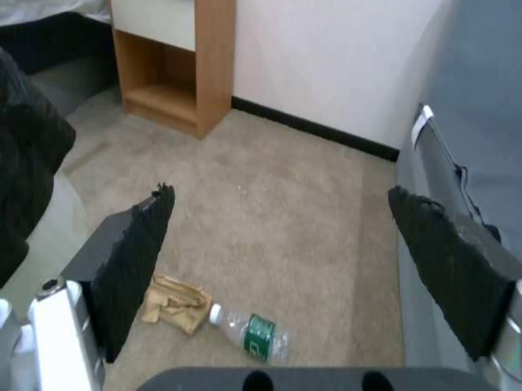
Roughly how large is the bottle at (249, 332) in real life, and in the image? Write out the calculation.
Real span ≈ 18.4 cm
Opposite edges: (210, 313), (288, 352)
Span in the image = sqrt((288 - 210)^2 + (352 - 313)^2) = 87 px
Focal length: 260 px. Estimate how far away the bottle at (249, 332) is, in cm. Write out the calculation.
Depth = focal length * real span / span in the image = 260 * 18.4 / 87 = 55.0 cm
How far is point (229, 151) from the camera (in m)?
1.098
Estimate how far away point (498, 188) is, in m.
0.489
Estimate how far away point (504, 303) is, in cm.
7.1
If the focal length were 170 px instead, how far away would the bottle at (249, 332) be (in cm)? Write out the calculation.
Depth = focal length * real span / span in the image = 170 * 18.4 / 87 = 36.0 cm
